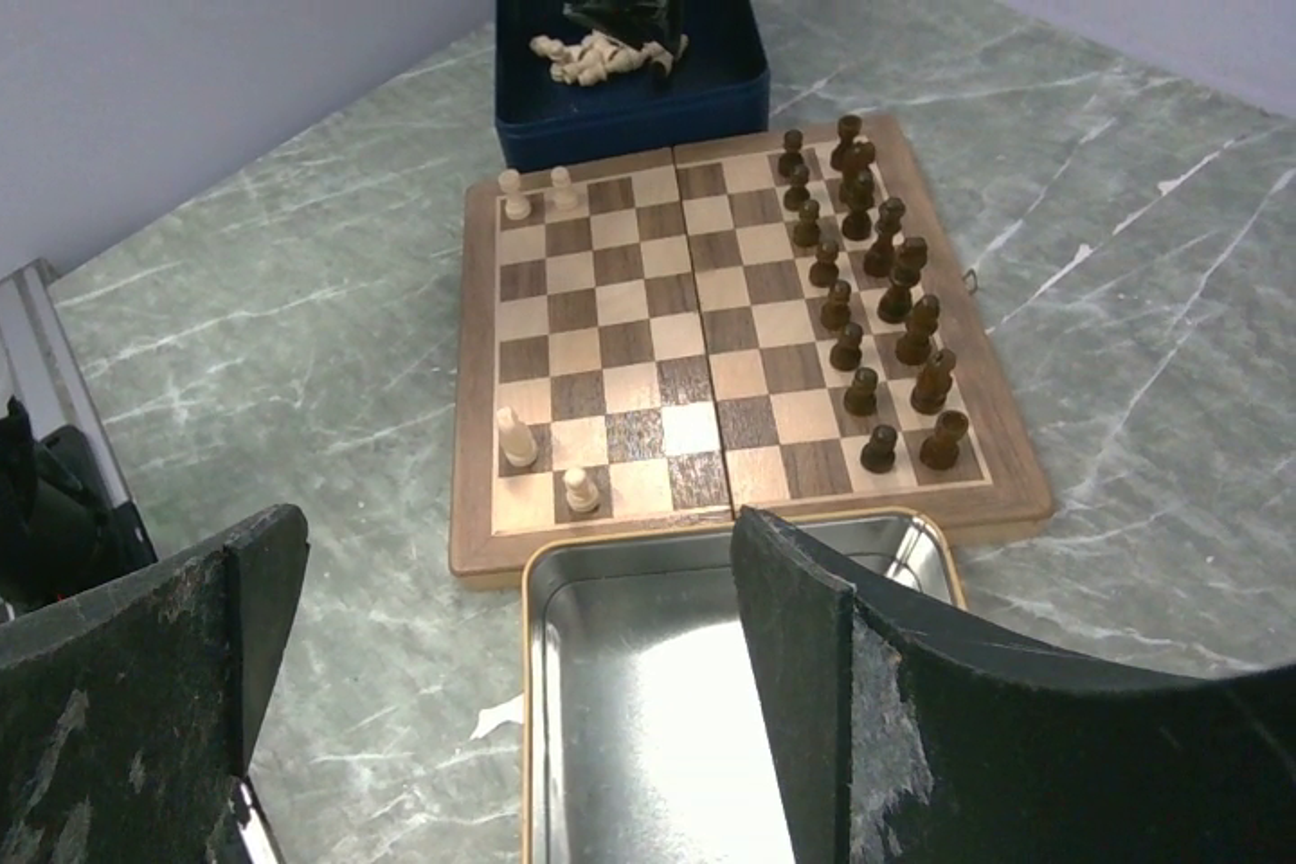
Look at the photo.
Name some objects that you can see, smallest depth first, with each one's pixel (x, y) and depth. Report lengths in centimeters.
1. silver metal tray: [647, 742], 35.2 cm
2. dark brown chess piece: [938, 452], 36.4 cm
3. dark brown chess piece: [935, 380], 36.8 cm
4. dark brown chess piece: [879, 454], 36.9 cm
5. dark brown chess piece: [859, 398], 38.7 cm
6. light wooden chess piece: [582, 494], 38.7 cm
7. dark brown chess piece: [915, 344], 39.3 cm
8. dark brown chess piece: [845, 355], 40.3 cm
9. light wooden chess piece: [519, 447], 40.8 cm
10. dark brown chess piece: [834, 315], 41.8 cm
11. dark brown chess piece: [877, 261], 43.1 cm
12. dark brown chess piece: [823, 272], 43.5 cm
13. wooden chessboard: [650, 351], 44.0 cm
14. dark brown chess piece: [805, 233], 45.3 cm
15. light wooden chess piece: [564, 195], 50.5 cm
16. light wooden chess piece: [517, 206], 51.5 cm
17. dark blue bin: [720, 87], 58.1 cm

